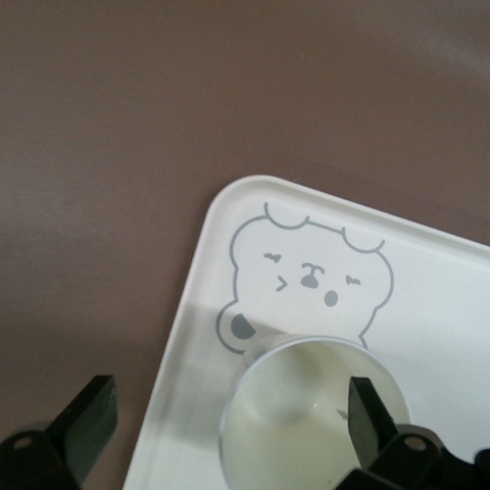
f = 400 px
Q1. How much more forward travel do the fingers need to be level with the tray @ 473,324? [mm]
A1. about 87mm

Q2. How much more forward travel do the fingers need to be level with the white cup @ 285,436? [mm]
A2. about 50mm

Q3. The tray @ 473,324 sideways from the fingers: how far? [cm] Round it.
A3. right by 15cm

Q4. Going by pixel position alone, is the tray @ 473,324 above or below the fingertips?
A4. above

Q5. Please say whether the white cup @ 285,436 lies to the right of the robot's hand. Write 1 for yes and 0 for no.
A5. 1

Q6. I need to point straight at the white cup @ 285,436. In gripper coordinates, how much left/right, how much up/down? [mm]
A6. right by 26mm; down by 46mm

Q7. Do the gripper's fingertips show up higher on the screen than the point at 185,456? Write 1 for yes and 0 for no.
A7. 1

